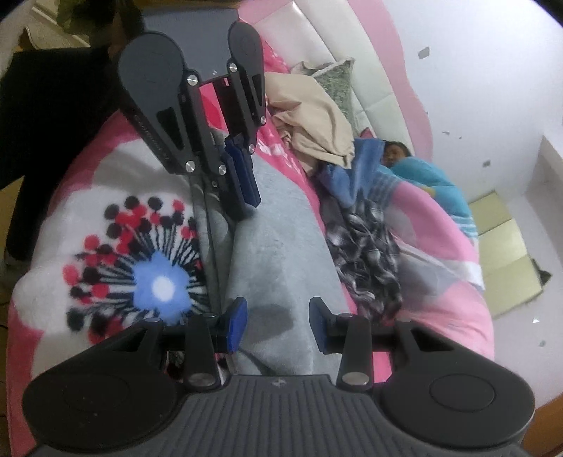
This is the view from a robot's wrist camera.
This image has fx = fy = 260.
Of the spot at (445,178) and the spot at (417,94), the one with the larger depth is the spot at (417,94).
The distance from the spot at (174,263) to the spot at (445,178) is 968mm.
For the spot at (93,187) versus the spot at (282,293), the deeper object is the spot at (282,293).
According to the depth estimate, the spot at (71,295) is 99mm from the camera.
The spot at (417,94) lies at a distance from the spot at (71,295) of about 1573mm.
